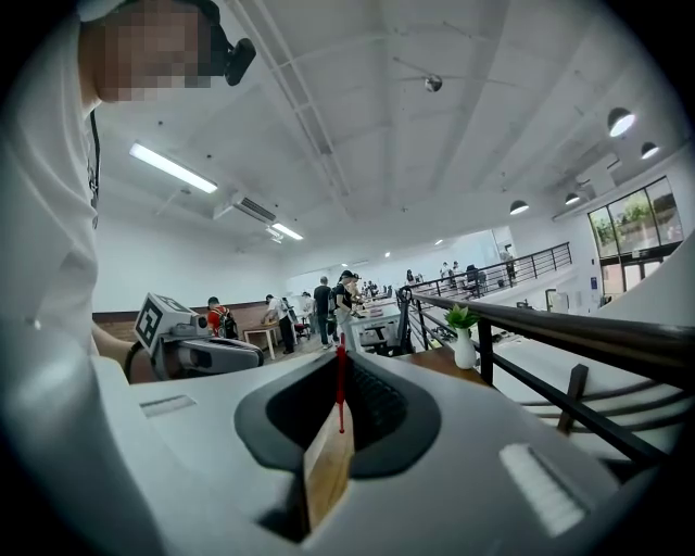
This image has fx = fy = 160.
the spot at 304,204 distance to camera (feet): 12.2
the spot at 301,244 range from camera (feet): 17.4
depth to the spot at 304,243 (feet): 17.3
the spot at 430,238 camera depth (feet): 14.5
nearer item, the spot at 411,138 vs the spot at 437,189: spot at 411,138
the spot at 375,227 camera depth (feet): 15.7
